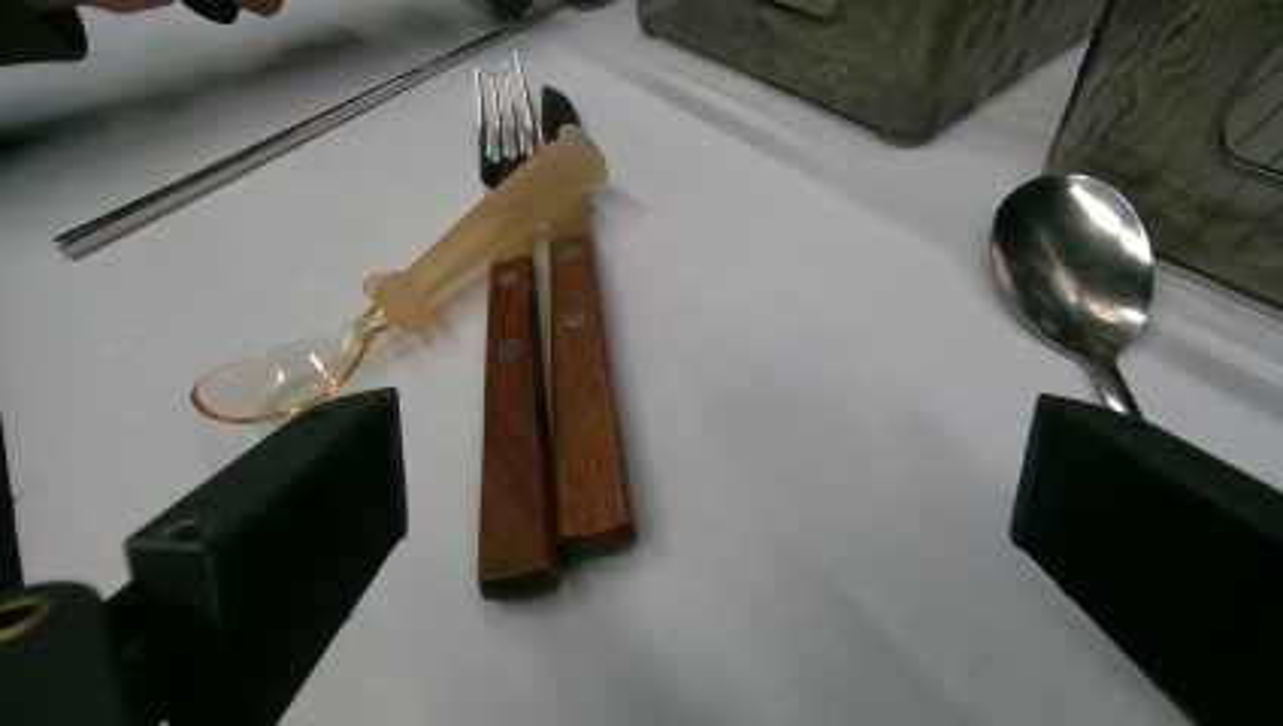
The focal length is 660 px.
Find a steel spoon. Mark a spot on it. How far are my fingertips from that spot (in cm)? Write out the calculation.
Where the fingertips would meet: pixel (692, 401), depth ≈ 11.2 cm
Steel spoon: pixel (1075, 264), depth ≈ 15.8 cm
Ahead = object depth - fingertip depth = 15.8 - 11.2 = 4.6 cm
Right of the fingertips ≈ 9.6 cm
Down from the fingertips ≈ -3.0 cm
Total distance = √(ahead² + right² + down²) = √(4.6² + 9.6² + (-3.0)²) = 11.1 cm
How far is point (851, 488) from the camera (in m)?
0.140
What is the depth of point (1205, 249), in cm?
16.1
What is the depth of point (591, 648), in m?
0.125
